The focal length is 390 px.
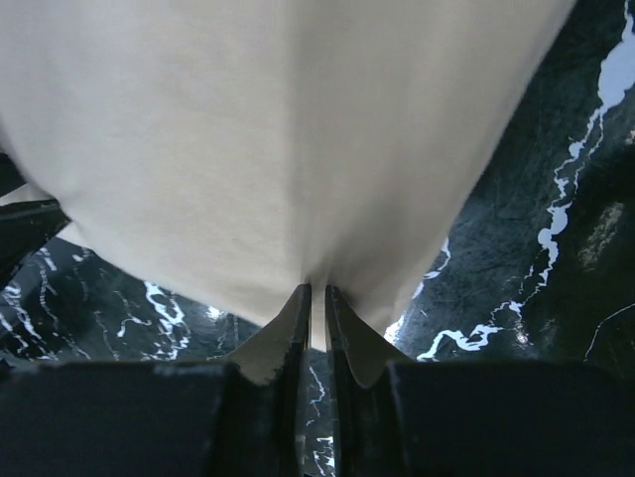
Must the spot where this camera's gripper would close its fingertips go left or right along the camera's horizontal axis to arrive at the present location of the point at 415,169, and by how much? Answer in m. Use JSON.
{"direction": "right", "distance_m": 0.033}

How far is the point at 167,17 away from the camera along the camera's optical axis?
0.120 metres

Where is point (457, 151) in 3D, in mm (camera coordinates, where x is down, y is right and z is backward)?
(-29, 44, -125)

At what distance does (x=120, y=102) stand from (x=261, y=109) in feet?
0.190

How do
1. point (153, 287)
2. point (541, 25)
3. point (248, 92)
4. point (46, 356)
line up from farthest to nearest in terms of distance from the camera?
point (46, 356), point (153, 287), point (248, 92), point (541, 25)

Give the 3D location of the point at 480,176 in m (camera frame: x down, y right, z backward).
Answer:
(-0.023, 0.056, -0.136)

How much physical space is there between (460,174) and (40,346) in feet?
1.341

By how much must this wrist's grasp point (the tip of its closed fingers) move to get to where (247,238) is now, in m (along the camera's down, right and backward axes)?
(-0.021, -0.028, -0.008)

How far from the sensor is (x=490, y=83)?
0.112 metres

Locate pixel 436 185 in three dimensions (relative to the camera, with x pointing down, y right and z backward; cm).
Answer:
(-2.0, 3.9, -13.4)

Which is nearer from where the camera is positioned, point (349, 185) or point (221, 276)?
point (349, 185)

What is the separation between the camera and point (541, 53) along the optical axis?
10.8 centimetres

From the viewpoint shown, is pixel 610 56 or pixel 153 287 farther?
pixel 153 287

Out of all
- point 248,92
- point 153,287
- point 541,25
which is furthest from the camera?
point 153,287

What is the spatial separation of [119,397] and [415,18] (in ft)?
0.359

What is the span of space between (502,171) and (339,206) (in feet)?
0.188

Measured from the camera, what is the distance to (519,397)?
3.2cm

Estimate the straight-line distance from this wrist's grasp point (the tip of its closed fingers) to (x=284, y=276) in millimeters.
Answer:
18

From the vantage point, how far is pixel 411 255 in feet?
0.501

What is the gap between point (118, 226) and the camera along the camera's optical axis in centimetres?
17.6

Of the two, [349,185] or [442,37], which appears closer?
[442,37]

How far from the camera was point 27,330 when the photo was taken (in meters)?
0.350

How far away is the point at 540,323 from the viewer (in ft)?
0.545

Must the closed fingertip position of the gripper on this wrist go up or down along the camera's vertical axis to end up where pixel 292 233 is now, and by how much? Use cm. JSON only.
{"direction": "up", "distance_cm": 2.3}

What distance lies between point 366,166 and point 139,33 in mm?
87

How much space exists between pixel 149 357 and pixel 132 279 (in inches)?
3.57

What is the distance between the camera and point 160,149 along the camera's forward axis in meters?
0.151
